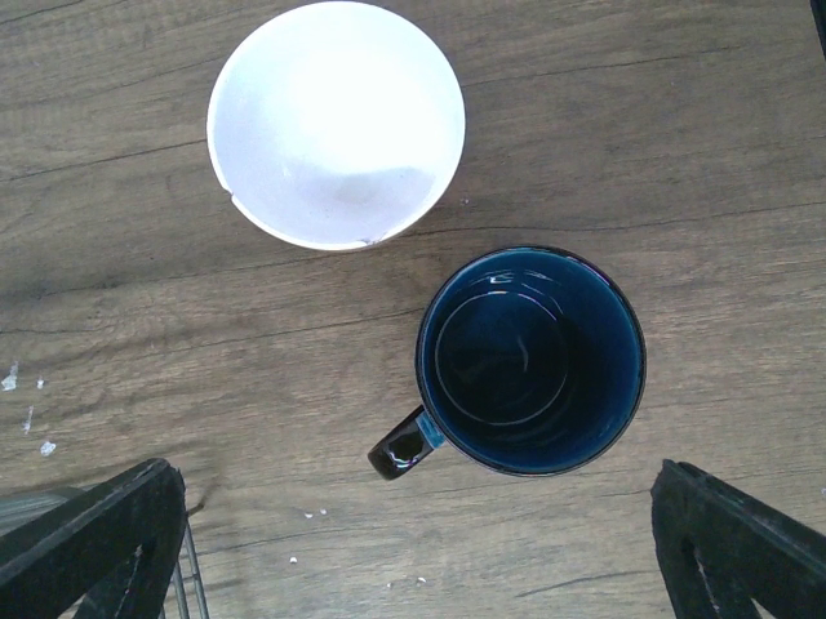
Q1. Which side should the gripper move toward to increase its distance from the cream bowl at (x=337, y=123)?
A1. right

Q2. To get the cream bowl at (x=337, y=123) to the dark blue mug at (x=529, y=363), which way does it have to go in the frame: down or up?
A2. down

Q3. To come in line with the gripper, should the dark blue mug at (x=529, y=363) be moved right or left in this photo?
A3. left

